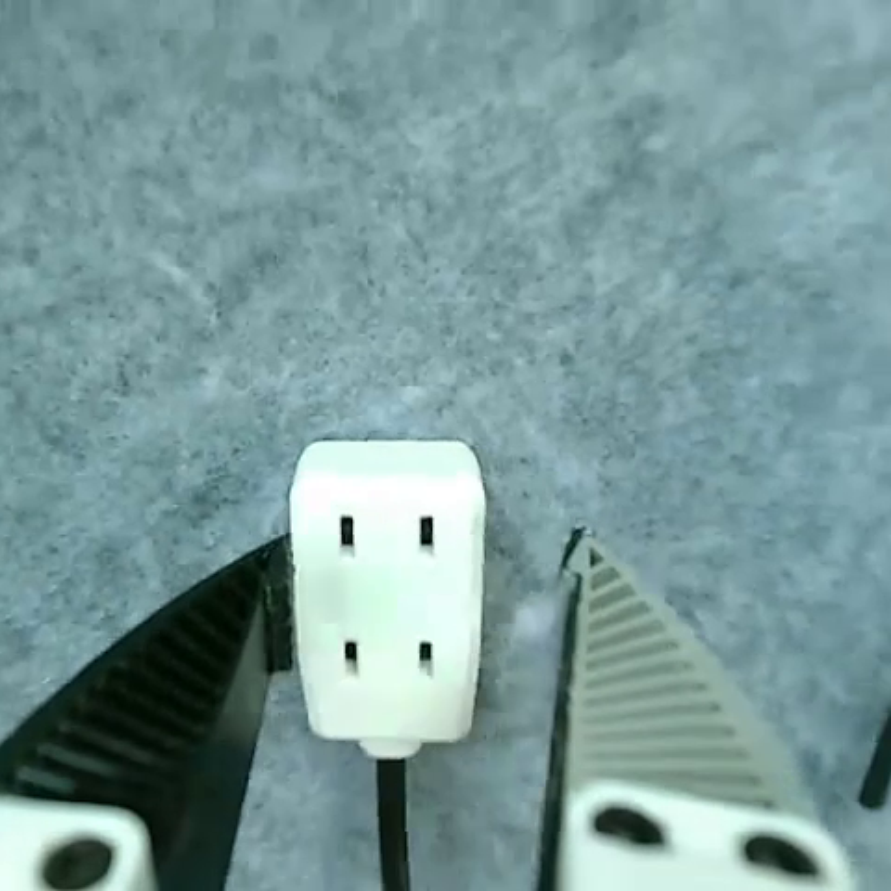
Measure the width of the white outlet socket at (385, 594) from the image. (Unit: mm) 29 mm
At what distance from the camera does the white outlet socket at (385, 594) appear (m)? 0.13 m
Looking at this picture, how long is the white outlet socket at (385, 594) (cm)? 6 cm
